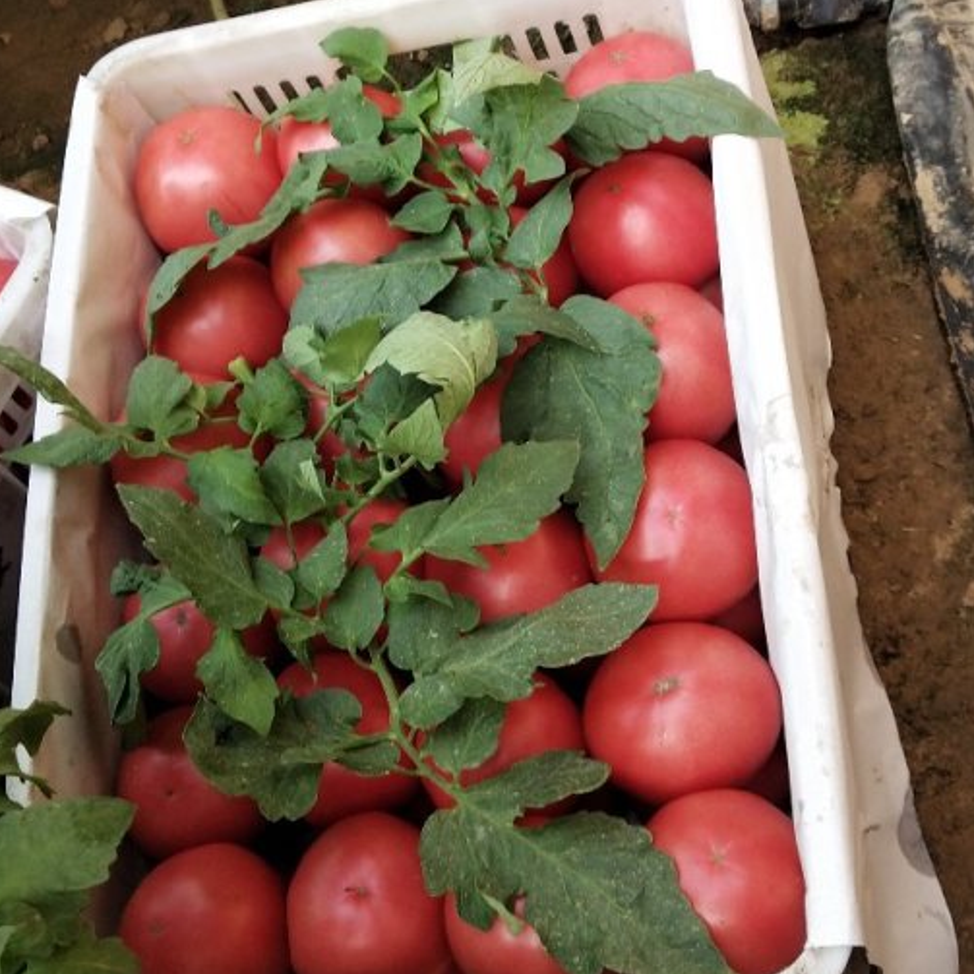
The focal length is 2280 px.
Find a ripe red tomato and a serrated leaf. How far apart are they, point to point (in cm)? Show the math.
Ripe red tomato: pixel (680, 711), depth ≈ 88.0 cm
Serrated leaf: pixel (574, 889), depth ≈ 81.6 cm
Offset across the image ≈ 7.0 cm
Depth offset = 88.0 - 81.6 = 6.4 cm
Distance = √(offset across the image² + depth offset²) = √(7.0² + 6.4²) = 9.5 cm
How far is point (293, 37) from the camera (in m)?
1.032
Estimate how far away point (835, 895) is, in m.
0.807
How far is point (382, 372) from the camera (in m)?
0.892
